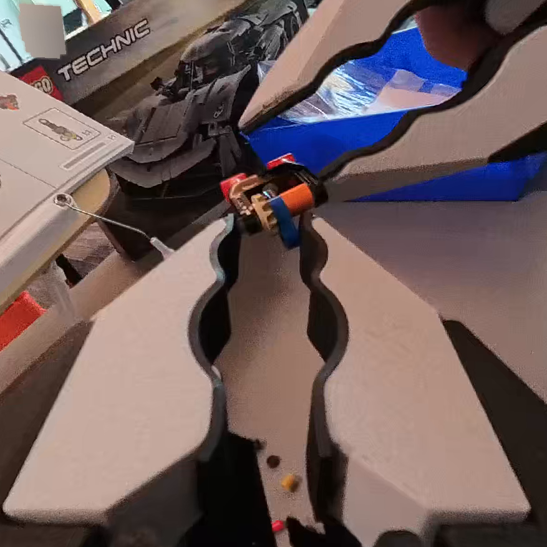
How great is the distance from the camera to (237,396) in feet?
1.293

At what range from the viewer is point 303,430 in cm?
34.1

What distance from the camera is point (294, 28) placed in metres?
0.684

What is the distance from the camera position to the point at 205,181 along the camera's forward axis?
696mm

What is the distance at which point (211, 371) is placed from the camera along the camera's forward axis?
0.086 metres

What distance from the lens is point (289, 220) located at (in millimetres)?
138

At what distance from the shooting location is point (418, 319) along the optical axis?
9.5cm

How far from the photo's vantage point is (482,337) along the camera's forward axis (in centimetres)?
33.8

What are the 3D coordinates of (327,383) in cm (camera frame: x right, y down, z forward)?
(0.9, 1.8, 8.1)

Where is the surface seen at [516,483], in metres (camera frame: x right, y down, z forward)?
(0.032, 0.028, 0.066)

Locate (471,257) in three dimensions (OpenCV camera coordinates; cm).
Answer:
(15.9, -1.3, 40.2)

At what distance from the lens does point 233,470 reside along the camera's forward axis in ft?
1.112
